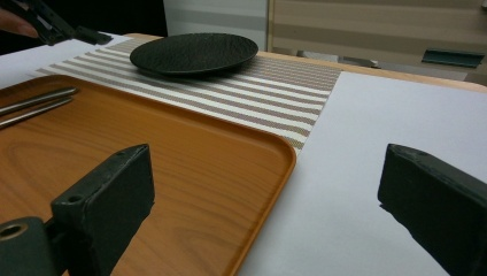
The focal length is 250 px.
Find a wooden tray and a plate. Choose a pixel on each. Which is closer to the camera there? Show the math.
Wooden tray: at (224, 163), depth ≈ 21.6 cm
Plate: at (190, 54), depth ≈ 43.6 cm
Compare the depths: 21.6 < 43.6
Closer: wooden tray
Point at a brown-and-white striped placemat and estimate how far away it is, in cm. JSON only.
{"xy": [269, 96], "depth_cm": 32.3}
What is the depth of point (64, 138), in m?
0.25
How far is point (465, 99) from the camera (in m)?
0.31
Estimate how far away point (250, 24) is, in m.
1.45
